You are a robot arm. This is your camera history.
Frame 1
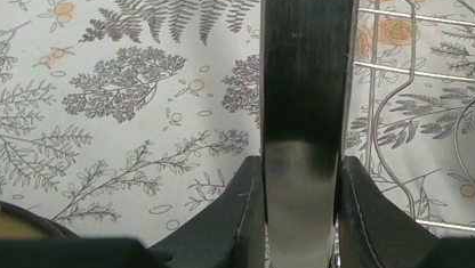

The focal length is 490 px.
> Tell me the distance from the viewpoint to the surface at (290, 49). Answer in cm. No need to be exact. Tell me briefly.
Close to 11 centimeters.
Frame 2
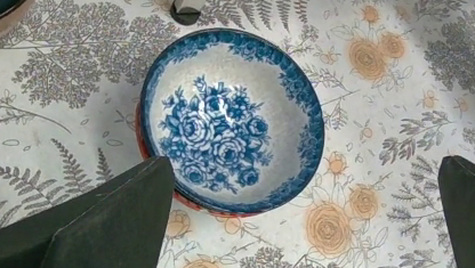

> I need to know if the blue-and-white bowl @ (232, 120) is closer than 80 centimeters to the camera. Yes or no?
yes
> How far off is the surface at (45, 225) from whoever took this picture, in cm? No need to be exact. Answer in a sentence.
Its depth is about 10 centimeters.
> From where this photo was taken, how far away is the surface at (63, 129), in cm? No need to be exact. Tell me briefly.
Somewhere near 34 centimeters.
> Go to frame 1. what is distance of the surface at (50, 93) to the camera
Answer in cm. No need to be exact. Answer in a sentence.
The camera is 32 centimeters from the surface at (50, 93).
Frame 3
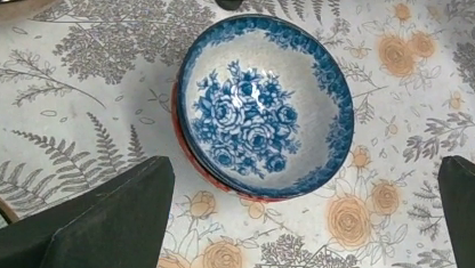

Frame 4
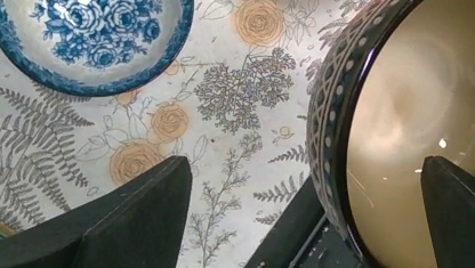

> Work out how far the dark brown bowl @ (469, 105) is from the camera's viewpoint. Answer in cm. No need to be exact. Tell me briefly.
Approximately 19 centimeters.
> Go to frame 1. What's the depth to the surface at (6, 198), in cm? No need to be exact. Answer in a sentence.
I'd say 28 centimeters.
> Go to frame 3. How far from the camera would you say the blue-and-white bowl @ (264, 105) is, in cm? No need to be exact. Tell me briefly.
35 centimeters, roughly.
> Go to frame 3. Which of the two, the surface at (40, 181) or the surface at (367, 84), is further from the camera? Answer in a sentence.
The surface at (367, 84) is the more distant one.
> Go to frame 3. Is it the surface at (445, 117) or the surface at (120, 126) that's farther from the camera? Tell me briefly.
The surface at (445, 117).
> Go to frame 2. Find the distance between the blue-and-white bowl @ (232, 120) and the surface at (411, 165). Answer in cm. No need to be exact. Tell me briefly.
Around 18 centimeters, point to point.
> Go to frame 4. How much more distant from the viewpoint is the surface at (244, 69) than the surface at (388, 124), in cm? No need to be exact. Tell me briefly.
Roughly 20 centimeters farther from the camera.
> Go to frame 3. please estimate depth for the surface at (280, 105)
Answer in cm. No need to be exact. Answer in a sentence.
The camera is 35 centimeters from the surface at (280, 105).
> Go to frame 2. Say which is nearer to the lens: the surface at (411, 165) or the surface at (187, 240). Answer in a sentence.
That's the surface at (187, 240).
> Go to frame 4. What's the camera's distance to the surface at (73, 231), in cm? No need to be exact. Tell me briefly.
Looks like 9 centimeters.
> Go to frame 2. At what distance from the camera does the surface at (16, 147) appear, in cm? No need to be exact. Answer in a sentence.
It's roughly 33 centimeters from the lens.
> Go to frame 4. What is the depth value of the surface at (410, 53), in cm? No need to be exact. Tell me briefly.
Close to 18 centimeters.
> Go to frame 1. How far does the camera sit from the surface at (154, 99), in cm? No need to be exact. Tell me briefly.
Estimated at 31 centimeters.
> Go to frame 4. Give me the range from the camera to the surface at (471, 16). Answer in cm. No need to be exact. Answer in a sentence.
The surface at (471, 16) sits about 16 centimeters away.
